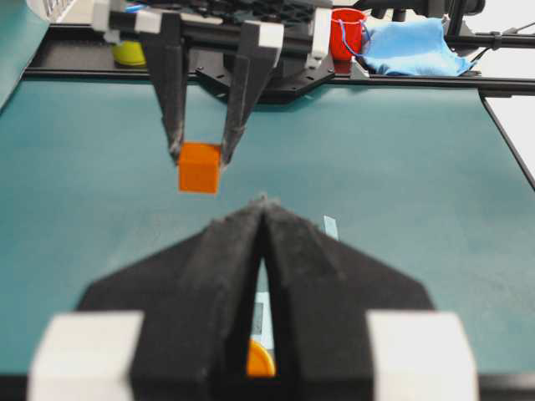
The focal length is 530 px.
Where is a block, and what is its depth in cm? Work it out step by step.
Pixel: (199, 167)
Opposite edges: (197, 192), (200, 143)
Size in the image = √((200 - 197)² + (192 - 143)²) = 49 px
Actual size ≈ 2.6 cm
Distance = focal length × actual size / size in the image = 530 × 2.6 / 49 = 28.1 cm
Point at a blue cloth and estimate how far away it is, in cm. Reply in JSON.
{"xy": [410, 46], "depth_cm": 87.7}
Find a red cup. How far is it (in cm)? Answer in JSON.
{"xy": [347, 32], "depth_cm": 89.3}
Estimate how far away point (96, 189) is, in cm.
58.9
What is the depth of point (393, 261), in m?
0.518
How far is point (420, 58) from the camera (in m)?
0.859
